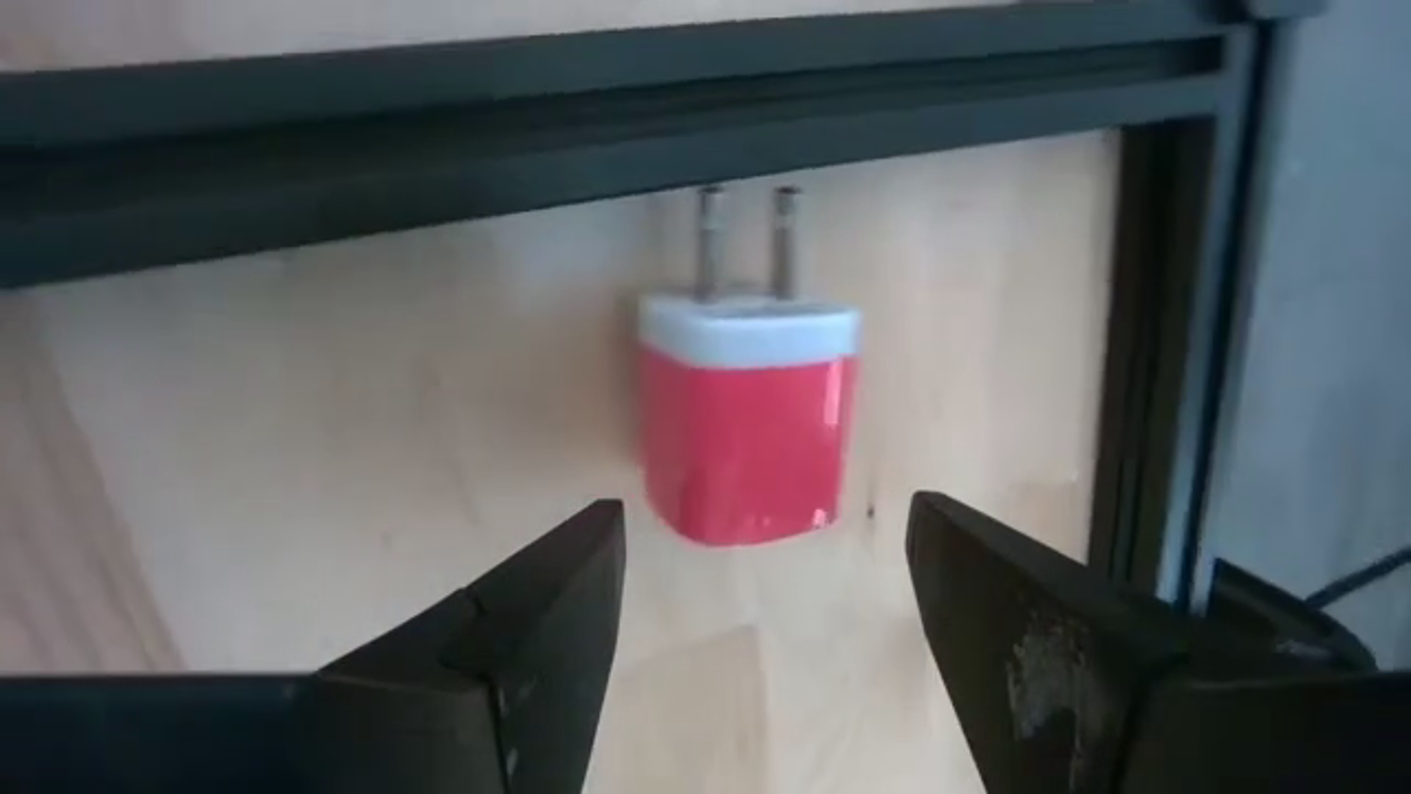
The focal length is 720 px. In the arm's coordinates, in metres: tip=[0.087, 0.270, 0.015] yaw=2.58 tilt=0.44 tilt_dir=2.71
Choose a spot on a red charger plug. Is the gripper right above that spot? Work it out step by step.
Red charger plug: at (750, 431)
Going straight down, the gripper lands at: (776, 528)
Error right in the image ≈ -0.006 m
Error up in the image ≈ 0.017 m
Image right, in the arm's axes = (cos(yaw), sin(yaw)) = (cos(2.58), sin(2.58)) = (-0.846, 0.533)
Image up, in the arm's axes = (-sin(yaw), cos(yaw)) = (-0.533, -0.846)
Move = error right · image right + error up · image up = -0.006 · (-0.846, 0.533) + 0.017 · (-0.533, -0.846) = (-0.004, -0.018) m
Goal = tip + move = (0.087, 0.270) + (-0.004, -0.018) = (0.083, 0.252) m
Distance to move = √((-0.004)² + (-0.018)²) = 0.018 m
Lined up (within 0.02 m)? 0.018 < 0.02, so yes
